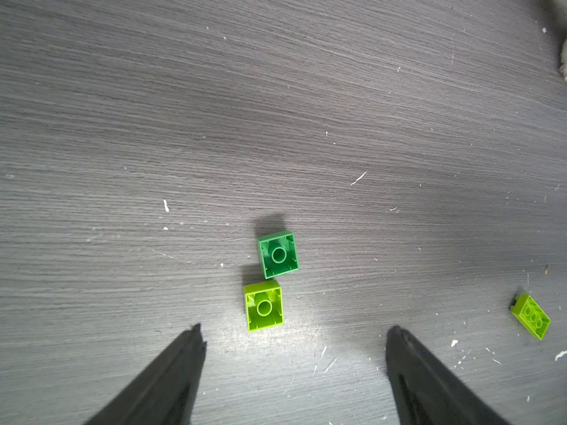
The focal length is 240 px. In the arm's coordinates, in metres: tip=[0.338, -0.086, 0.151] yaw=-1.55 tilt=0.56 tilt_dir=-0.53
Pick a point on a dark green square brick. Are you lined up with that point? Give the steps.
Dark green square brick: at (278, 254)
Going straight down, the gripper lands at: (244, 266)
Offset right in the image ≈ 0.028 m
Offset up in the image ≈ 0.011 m
Image right, in the arm's axes = (cos(yaw), sin(yaw)) = (cos(-1.55), sin(-1.55)) = (0.021, -1.000)
Image up, in the arm's axes = (-sin(yaw), cos(yaw)) = (1.000, 0.021)
Move = offset right × image right + offset up × image up = 0.028 × (0.021, -1.000) + 0.011 × (1.000, 0.021) = (0.012, -0.028) m
Goal = tip + move = (0.338, -0.086) + (0.012, -0.028) = (0.350, -0.114) m
Length of the move = √(0.012² + (-0.028)²) = 0.030 m
Lined up (within 0.02 m)? 0.030 ≥ 0.02, so no
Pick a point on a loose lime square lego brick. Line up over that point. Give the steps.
Loose lime square lego brick: at (263, 307)
Going straight down, the gripper lands at: (244, 266)
Offset right in the image ≈ 0.014 m
Offset up in the image ≈ -0.031 m
Image right, in the arm's axes = (cos(yaw), sin(yaw)) = (cos(-1.55), sin(-1.55)) = (0.021, -1.000)
Image up, in the arm's axes = (-sin(yaw), cos(yaw)) = (1.000, 0.021)
Move = offset right × image right + offset up × image up = 0.014 × (0.021, -1.000) + (-0.031) × (1.000, 0.021) = (-0.031, -0.015) m
Goal = tip + move = (0.338, -0.086) + (-0.031, -0.015) = (0.307, -0.101) m
Length of the move = √((-0.031)² + (-0.015)²) = 0.034 m
Lined up to begin with (within 0.02 m)? 0.034 ≥ 0.02, so no
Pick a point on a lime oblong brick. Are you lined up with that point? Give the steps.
Lime oblong brick: at (530, 315)
Going straight down, the gripper lands at: (244, 266)
Offset right in the image ≈ 0.390 m
Offset up in the image ≈ -0.090 m
Image right, in the arm's axes = (cos(yaw), sin(yaw)) = (cos(-1.55), sin(-1.55)) = (0.021, -1.000)
Image up, in the arm's axes = (-sin(yaw), cos(yaw)) = (1.000, 0.021)
Move = offset right × image right + offset up × image up = 0.390 × (0.021, -1.000) + (-0.090) × (1.000, 0.021) = (-0.082, -0.392) m
Goal = tip + move = (0.338, -0.086) + (-0.082, -0.392) = (0.256, -0.478) m
Length of the move = √((-0.082)² + (-0.392)²) = 0.400 m
Lined up (within 0.02 m)? 0.400 ≥ 0.02, so no
